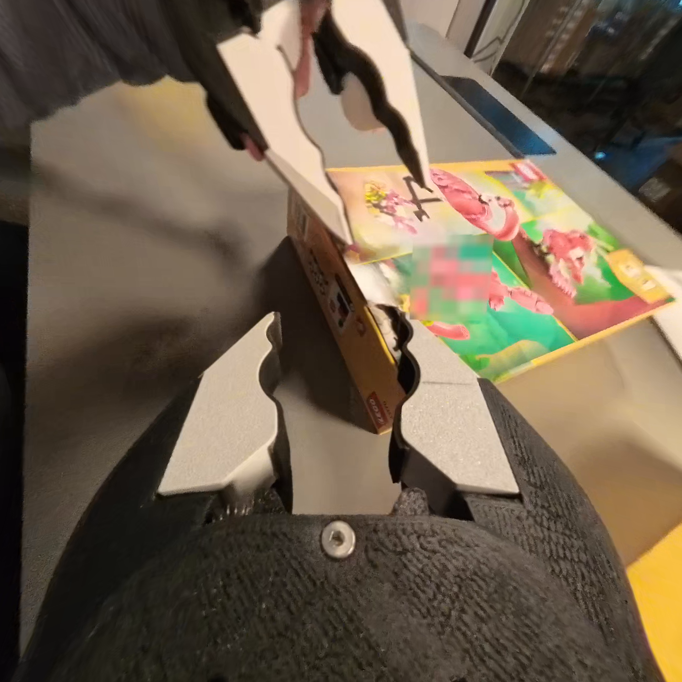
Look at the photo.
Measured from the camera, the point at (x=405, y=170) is 239 millimetres away.
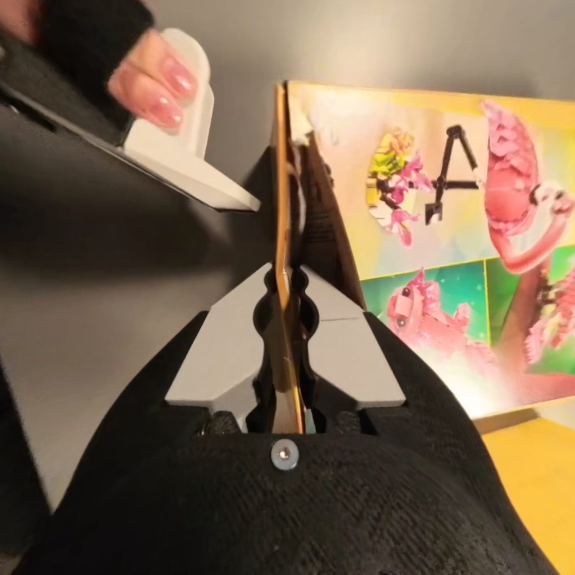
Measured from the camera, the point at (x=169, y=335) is 171 millimetres away.
